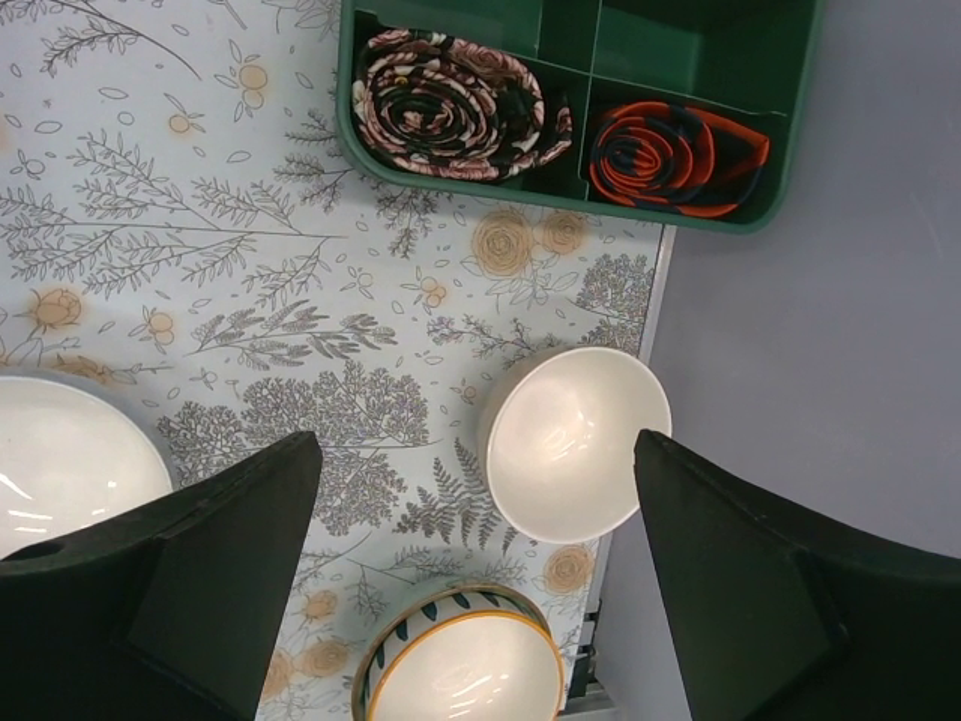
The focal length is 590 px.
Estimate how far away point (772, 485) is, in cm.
34.5
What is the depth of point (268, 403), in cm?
32.6
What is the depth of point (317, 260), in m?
0.318
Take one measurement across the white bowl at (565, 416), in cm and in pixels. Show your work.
True span ≈ 11.3 cm
Edge pixels: (529, 535), (607, 349)
Apparent span = √((607 - 529)² + (535 - 349)²) = 202 px
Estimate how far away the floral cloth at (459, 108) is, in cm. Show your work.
True span ≈ 10.0 cm
Edge pixels: (352, 90), (572, 127)
Apparent span = √((572 - 352)² + (127 - 90)²) = 223 px
Depth = focal length · true span / apparent span = 590 · 10.0 / 223 = 26.5 cm
